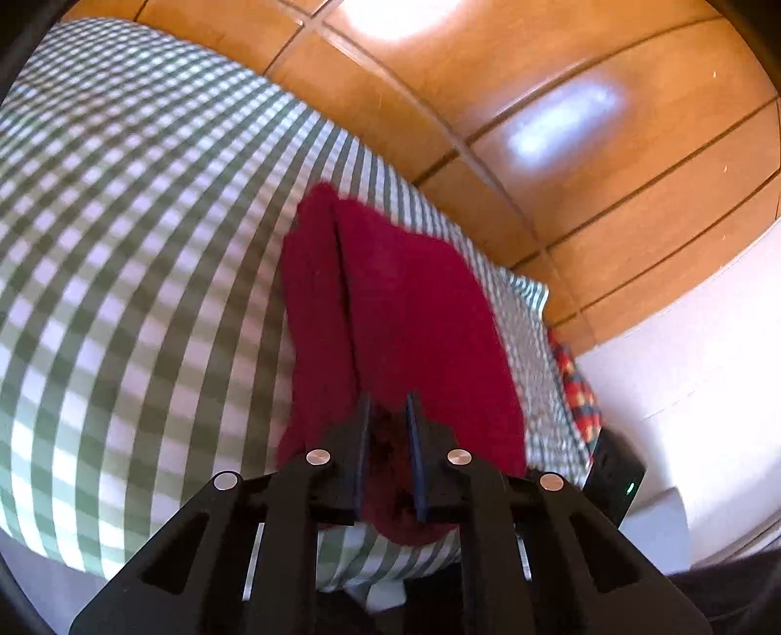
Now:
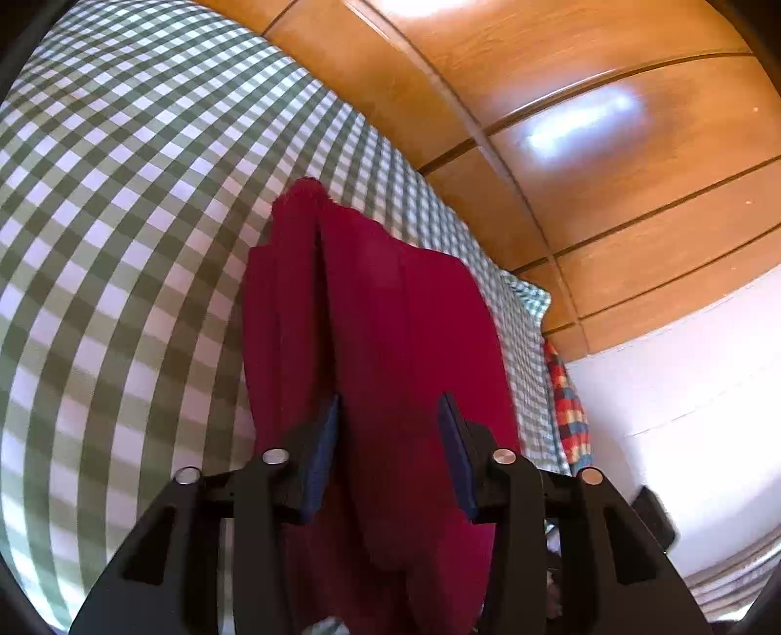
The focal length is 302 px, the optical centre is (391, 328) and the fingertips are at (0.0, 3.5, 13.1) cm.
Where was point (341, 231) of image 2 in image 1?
[355, 226]
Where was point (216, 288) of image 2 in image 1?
[253, 287]
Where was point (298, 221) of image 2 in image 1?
[320, 218]
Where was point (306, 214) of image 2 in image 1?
[326, 211]
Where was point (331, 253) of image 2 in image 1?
[348, 249]
